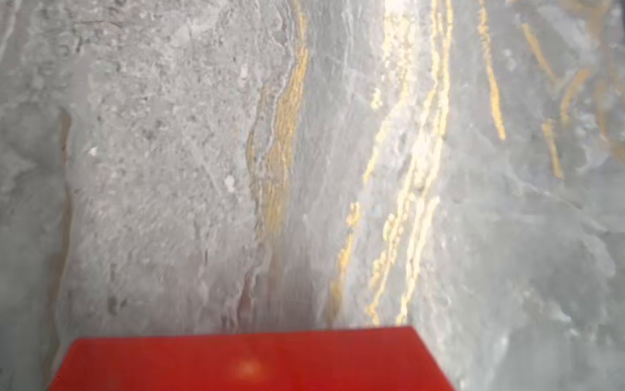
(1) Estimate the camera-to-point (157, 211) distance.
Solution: approximately 12.0 centimeters
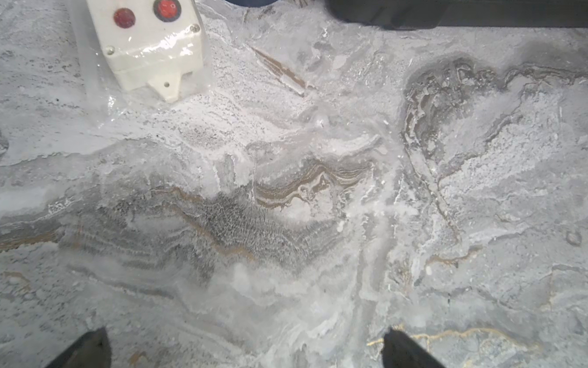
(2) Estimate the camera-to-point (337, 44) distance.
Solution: approximately 23.8 centimeters
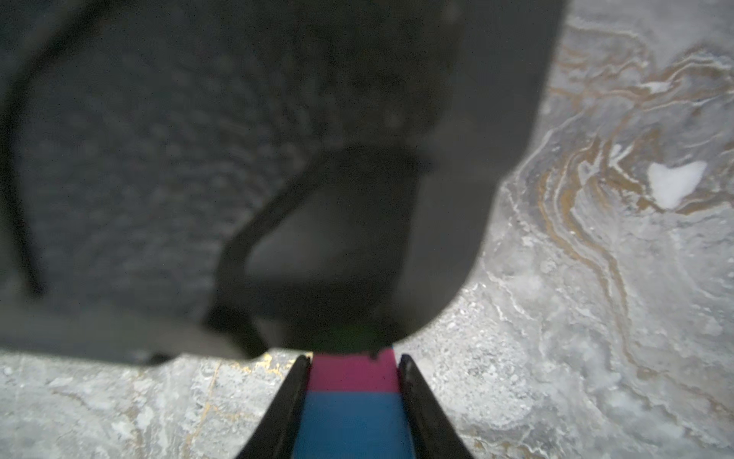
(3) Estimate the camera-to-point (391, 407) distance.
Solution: approximately 6.9 centimeters
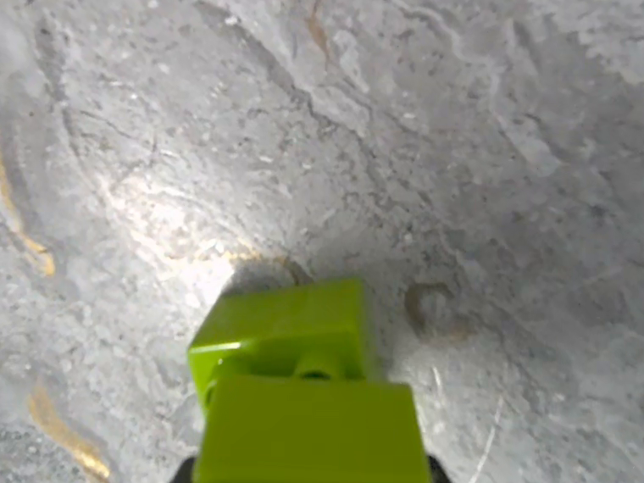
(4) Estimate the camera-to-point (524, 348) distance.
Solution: approximately 11.5 centimeters
